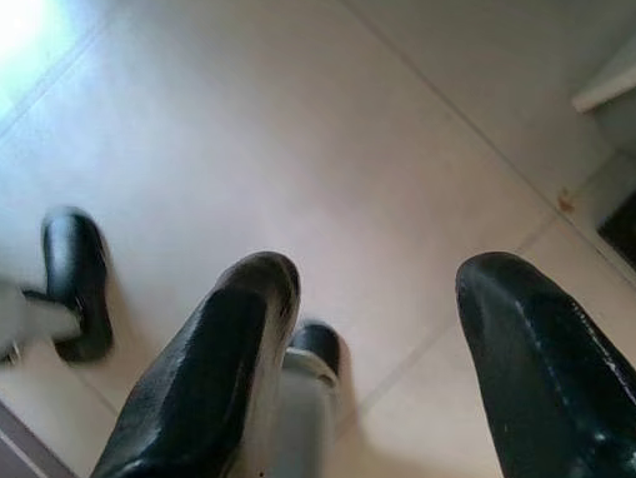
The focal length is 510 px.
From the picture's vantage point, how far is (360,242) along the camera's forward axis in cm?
64.8

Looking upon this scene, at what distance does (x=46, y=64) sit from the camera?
0.65 meters

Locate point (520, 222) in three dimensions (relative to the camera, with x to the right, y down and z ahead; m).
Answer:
(0.266, -0.022, 0.646)

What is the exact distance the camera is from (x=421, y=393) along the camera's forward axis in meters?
0.66

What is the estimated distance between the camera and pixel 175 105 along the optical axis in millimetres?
646

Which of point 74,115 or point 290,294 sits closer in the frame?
point 290,294

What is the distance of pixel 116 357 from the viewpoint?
26.26 inches

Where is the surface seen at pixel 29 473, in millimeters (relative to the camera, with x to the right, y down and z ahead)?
(-372, 302, 667)

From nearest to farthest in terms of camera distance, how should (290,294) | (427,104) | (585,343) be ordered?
(585,343) < (290,294) < (427,104)

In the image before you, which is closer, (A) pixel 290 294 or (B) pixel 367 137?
(A) pixel 290 294

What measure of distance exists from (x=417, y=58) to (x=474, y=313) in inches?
23.66

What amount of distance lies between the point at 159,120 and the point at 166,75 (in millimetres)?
59

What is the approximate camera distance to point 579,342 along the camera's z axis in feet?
0.21

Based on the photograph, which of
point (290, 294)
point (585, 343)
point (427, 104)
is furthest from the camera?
point (427, 104)

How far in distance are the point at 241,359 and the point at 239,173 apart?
59.8 centimetres

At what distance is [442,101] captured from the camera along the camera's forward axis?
25.13 inches

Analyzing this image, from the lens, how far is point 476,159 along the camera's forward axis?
643 millimetres

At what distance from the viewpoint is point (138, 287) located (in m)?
0.66

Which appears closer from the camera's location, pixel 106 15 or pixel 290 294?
pixel 290 294

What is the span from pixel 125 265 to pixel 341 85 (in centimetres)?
36.5

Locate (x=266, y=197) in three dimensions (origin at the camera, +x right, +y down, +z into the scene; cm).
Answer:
(-6.6, -5.4, 64.7)

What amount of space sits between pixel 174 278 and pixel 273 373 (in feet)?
2.00

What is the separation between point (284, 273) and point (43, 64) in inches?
27.53
